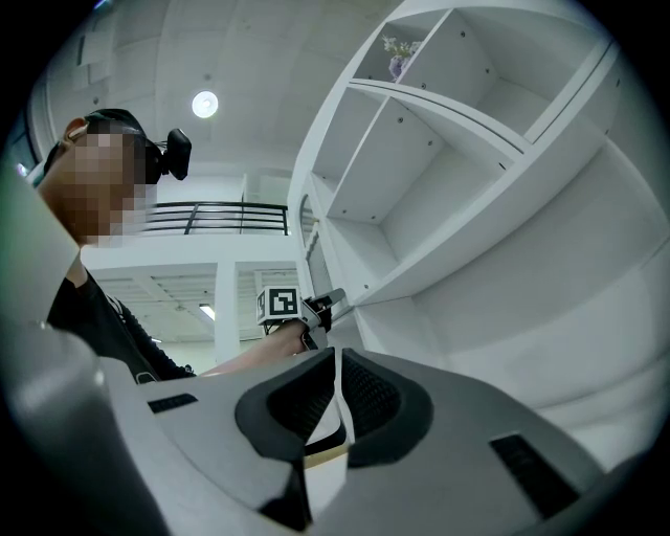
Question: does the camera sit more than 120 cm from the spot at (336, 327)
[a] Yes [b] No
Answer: b

